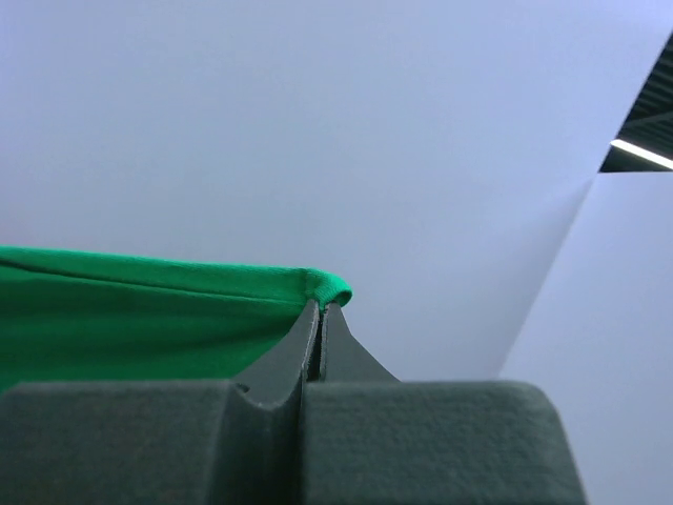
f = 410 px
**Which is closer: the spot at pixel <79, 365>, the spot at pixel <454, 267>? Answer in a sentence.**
Of the spot at pixel <79, 365> and the spot at pixel <454, 267>, the one in front from the camera's view is the spot at pixel <79, 365>.

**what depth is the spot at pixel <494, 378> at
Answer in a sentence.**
Looking through the camera, the spot at pixel <494, 378> is about 74.9 cm away.

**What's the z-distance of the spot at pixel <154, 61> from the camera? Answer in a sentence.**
Seen from the camera, the spot at pixel <154, 61> lies at a depth of 64.3 cm.

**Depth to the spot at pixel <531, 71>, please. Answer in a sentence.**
The distance between the lens and the spot at pixel <531, 71> is 62.1 cm.

